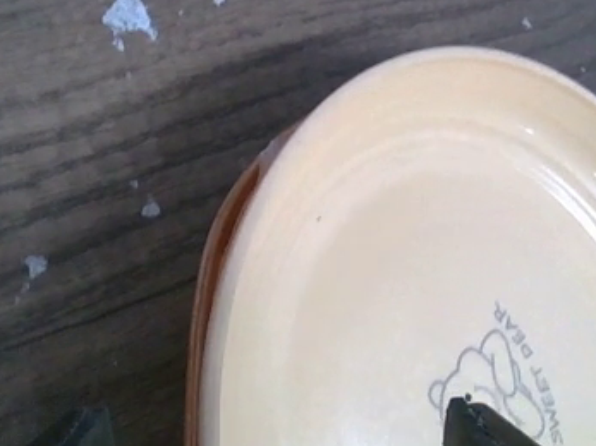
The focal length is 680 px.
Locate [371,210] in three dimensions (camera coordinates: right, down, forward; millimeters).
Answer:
(20, -3, 181)

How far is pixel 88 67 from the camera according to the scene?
17.8 cm

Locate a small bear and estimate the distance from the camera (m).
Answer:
(485,378), 0.193 m

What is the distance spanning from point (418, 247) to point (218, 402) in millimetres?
83

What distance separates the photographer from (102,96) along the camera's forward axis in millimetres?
178

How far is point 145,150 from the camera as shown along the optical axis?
17.9 centimetres

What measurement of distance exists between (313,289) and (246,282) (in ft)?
0.095

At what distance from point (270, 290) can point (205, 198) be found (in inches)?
1.66

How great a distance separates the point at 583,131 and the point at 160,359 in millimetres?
150

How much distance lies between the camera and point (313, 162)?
6.28 inches

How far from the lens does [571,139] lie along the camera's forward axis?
21.9cm

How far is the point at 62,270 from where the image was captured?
0.160m

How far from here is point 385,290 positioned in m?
0.180

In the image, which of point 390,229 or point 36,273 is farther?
point 390,229

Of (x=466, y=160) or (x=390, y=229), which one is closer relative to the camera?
(x=390, y=229)

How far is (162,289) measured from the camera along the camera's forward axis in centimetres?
17.1

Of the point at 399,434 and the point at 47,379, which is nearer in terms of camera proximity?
the point at 47,379

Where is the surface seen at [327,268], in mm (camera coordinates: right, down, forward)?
(7, 11, 169)
